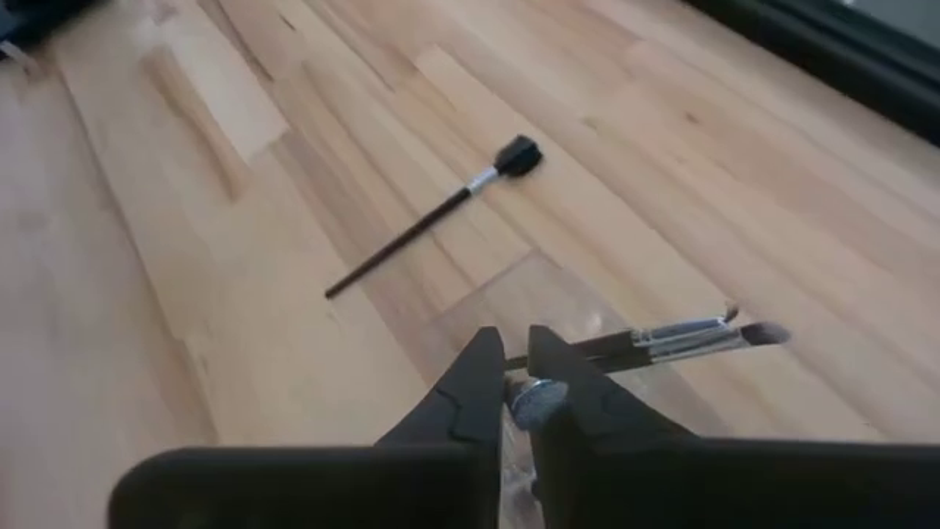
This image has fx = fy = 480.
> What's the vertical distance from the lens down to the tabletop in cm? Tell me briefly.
The camera is at 24.2 centimetres.
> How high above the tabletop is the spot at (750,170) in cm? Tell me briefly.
It's 0.0 centimetres up.
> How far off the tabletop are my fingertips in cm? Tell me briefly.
The drop is 13.5 centimetres.
